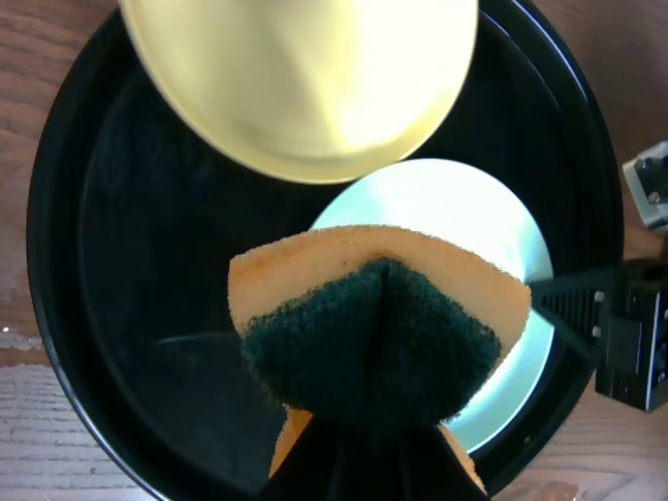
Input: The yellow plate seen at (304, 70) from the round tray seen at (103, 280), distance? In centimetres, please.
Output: about 15.2 centimetres
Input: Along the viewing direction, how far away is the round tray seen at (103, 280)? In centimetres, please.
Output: about 23.8 centimetres
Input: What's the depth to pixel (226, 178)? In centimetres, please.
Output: about 25.5 centimetres
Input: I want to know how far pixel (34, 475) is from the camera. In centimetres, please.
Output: about 23.6 centimetres
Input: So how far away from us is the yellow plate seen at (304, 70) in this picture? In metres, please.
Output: about 0.248 metres
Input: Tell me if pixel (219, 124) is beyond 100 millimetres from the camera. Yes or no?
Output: yes
